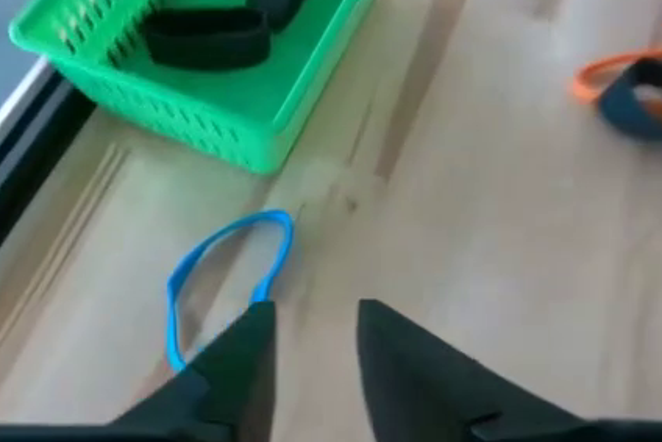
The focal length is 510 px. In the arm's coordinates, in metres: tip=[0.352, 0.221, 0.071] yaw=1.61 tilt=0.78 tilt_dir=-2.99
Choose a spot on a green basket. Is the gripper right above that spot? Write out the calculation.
Green basket: at (270, 89)
Spot straight below the gripper: (330, 382)
Offset right in the picture ≈ -0.021 m
Offset up in the picture ≈ 0.129 m
Picture right, in the arm's axes = (cos(yaw), sin(yaw)) = (cos(1.61), sin(1.61)) = (-0.039, 0.999)
Picture up, in the arm's axes = (-sin(yaw), cos(yaw)) = (-0.999, -0.039)
Move = offset right × picture right + offset up × picture up = -0.021 × (-0.039, 0.999) + 0.129 × (-0.999, -0.039) = (-0.128, -0.026) m
Goal = tip + move = (0.352, 0.221) + (-0.128, -0.026) = (0.224, 0.195) m
Length of the move = √((-0.128)² + (-0.026)²) = 0.131 m
Lined up (within 0.02 m)? 0.131 ≥ 0.02, so no
